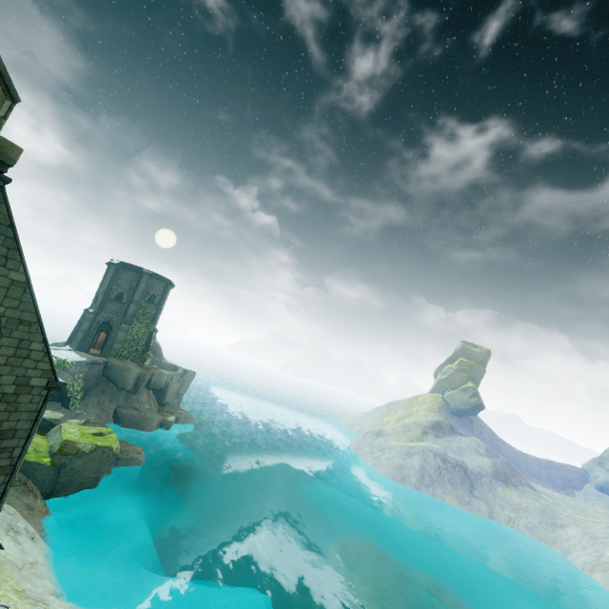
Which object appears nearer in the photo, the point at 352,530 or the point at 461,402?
the point at 352,530

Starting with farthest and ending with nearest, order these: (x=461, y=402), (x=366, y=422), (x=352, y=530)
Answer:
(x=366, y=422), (x=461, y=402), (x=352, y=530)

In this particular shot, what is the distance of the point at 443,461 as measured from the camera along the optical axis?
1522 inches

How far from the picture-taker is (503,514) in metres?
33.8

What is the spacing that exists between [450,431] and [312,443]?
26717 millimetres

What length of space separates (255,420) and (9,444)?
66586 millimetres

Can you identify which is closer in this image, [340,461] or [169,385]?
[169,385]

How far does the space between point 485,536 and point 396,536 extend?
9463 mm

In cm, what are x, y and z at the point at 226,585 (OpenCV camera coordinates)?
(-412, 1495, 1619)

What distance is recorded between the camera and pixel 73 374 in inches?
977

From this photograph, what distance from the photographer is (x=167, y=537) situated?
2244cm

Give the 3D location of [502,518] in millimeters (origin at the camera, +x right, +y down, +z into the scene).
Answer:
(21766, 23437, 33406)

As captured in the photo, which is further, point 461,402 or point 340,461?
point 461,402

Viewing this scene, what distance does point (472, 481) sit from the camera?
37375 mm

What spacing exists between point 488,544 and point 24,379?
3931 cm

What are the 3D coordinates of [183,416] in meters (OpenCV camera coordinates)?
(-13.46, 12.40, 33.78)

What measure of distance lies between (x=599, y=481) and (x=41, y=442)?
70434mm

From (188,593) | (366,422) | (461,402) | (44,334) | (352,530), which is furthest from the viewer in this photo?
(366,422)

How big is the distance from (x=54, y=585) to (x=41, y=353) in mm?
8310

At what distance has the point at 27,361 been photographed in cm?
1033

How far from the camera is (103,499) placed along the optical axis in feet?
60.0

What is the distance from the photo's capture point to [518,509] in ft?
112

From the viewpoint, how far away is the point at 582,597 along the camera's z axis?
2473 centimetres
